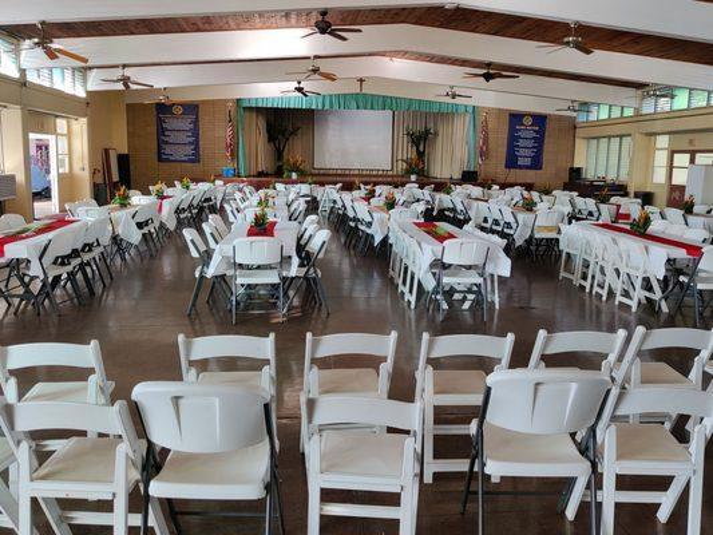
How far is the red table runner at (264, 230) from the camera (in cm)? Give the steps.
Endpoints: (248, 228), (275, 228)
Actual span ≈ 33.2 cm
Span in the image = 275 - 248 = 27 px
Focal length ≈ 630 px
Distance = focal length * actual span / span in the image = 630 * 33.2 / 27 = 774.7 cm
